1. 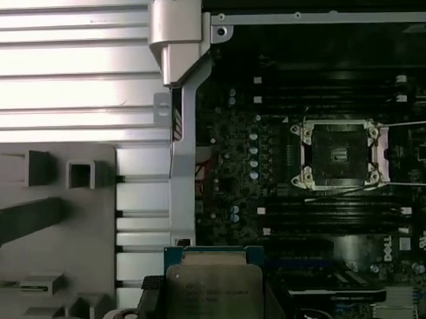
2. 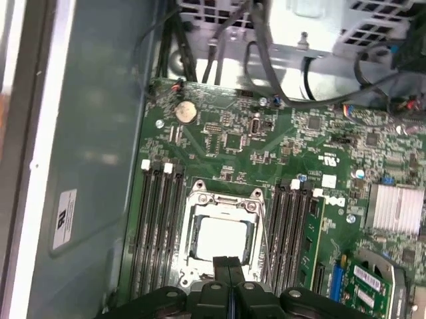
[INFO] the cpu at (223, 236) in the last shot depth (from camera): 242 millimetres
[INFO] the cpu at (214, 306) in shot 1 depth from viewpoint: 151 millimetres
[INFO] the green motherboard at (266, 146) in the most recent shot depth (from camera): 252 millimetres
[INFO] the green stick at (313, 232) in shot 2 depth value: 229 millimetres
